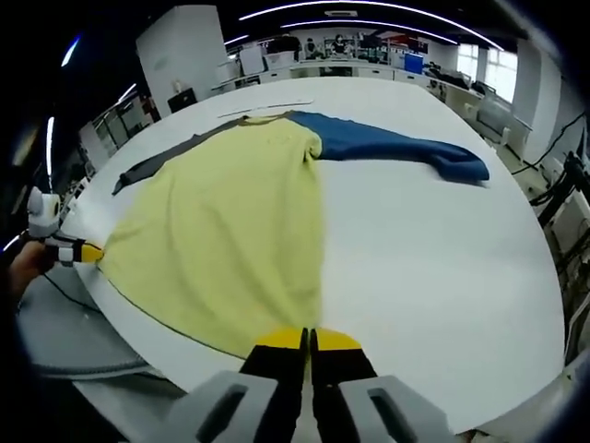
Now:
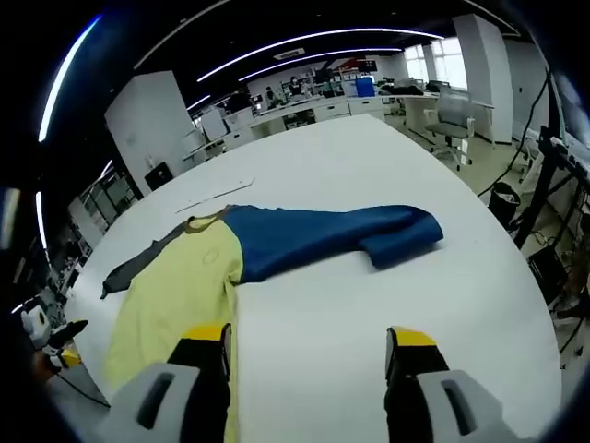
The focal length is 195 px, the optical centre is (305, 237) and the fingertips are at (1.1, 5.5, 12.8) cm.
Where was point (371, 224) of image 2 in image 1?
[440, 148]
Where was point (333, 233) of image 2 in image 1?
[409, 142]
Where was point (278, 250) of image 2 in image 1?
[357, 142]
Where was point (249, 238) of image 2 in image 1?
[323, 131]
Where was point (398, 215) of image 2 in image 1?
[458, 152]
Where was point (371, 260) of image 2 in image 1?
[437, 171]
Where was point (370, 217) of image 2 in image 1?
[437, 145]
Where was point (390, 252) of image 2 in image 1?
[454, 169]
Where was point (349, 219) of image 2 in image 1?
[420, 141]
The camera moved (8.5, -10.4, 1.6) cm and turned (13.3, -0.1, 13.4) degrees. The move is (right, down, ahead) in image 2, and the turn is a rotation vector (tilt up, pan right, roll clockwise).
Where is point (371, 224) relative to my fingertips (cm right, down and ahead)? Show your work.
In image 1: (440, 148)
Lens distortion: too large to triangulate
Estimated depth ≈ 22.3 cm
Right of the camera ≈ 7.9 cm
Down from the camera ≈ -1.5 cm
Offset = (right, down, depth) - fingertips = (7.9, -1.5, 22.3) - (1.1, 5.5, 12.8) = (6.8, -7.0, 9.5) cm
Between the fingers? no
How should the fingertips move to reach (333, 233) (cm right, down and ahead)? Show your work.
In image 1: (409, 142)
Lens distortion: too large to triangulate
Estimated depth ≈ 23.2 cm
Right of the camera = (x - centre x) · depth / focal length = (333 - 305) · 23.2 / 195 = 3.3 cm
Down from the camera = (y - centre y) · depth / focal length = (233 - 237) · 23.2 / 195 = -0.5 cm
Offset = (right, down, depth) - fingertips = (3.3, -0.5, 23.2) - (1.1, 5.5, 12.8) = (2.2, -6.0, 10.4) cm
Between the fingers? no
